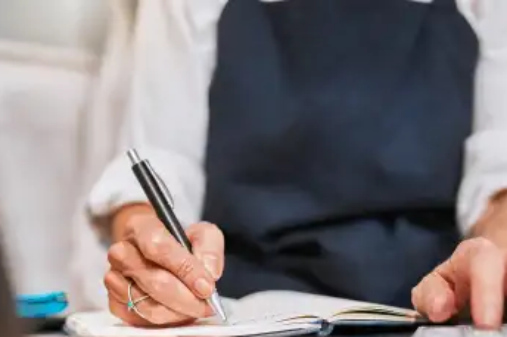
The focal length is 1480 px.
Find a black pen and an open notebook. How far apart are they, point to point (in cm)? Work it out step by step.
Black pen: pixel (167, 212), depth ≈ 113.6 cm
Open notebook: pixel (257, 318), depth ≈ 105.8 cm
Difference in the image plane ≈ 10.7 cm
Depth difference = 113.6 - 105.8 = 7.8 cm
Straight-line distance = sqrt(difference in the image plane^2 + depth difference^2) = sqrt(10.7^2 + 7.8^2) = 13.2 cm
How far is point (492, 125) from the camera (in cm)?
145.1
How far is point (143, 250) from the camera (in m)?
1.127
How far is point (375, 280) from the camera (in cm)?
135.3
